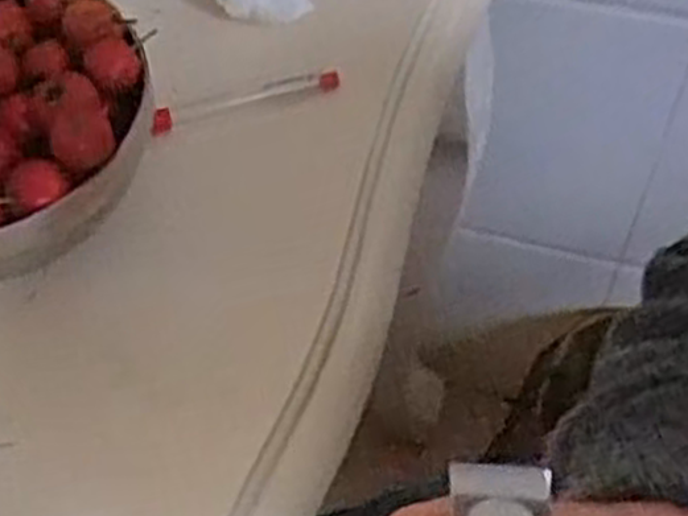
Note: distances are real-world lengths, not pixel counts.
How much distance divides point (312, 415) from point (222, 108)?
161 mm

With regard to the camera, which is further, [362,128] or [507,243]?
[507,243]

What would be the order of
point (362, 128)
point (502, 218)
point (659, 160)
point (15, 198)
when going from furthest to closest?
point (502, 218) > point (659, 160) > point (362, 128) > point (15, 198)

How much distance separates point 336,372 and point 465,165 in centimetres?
42.8

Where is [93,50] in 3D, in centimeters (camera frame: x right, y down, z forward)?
(-10.3, -8.5, 41.2)

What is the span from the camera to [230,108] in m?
0.487

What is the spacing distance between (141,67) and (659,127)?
0.555 meters

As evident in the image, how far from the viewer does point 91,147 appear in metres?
0.380

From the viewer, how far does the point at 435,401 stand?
1130 mm

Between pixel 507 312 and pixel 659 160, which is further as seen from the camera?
pixel 507 312

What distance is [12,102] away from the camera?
1.341ft

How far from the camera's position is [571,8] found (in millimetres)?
758

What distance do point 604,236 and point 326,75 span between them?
0.536m

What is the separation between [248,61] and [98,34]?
0.102 metres

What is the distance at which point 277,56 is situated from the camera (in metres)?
0.502

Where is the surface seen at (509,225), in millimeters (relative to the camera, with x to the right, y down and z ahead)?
(154, -31, 977)

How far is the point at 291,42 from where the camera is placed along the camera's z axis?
512 millimetres

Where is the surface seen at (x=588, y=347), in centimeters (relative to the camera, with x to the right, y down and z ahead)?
(23.2, 8.5, 100.7)

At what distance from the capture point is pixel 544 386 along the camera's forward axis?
97.4cm

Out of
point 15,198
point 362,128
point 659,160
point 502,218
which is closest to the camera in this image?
point 15,198

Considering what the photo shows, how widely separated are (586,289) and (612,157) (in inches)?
6.68

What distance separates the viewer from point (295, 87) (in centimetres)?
49.1

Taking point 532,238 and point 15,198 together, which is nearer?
point 15,198
